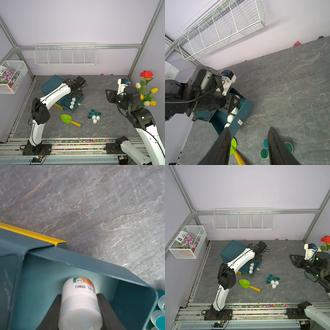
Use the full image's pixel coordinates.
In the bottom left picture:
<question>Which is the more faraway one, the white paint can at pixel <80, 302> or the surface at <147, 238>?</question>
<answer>That's the surface at <147, 238>.</answer>
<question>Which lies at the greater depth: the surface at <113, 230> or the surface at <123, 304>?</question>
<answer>I'd go with the surface at <113, 230>.</answer>
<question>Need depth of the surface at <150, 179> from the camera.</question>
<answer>It's 19.8 cm away.</answer>
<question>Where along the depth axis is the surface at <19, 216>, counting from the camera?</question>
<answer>Roughly 22.3 cm from the viewpoint.</answer>
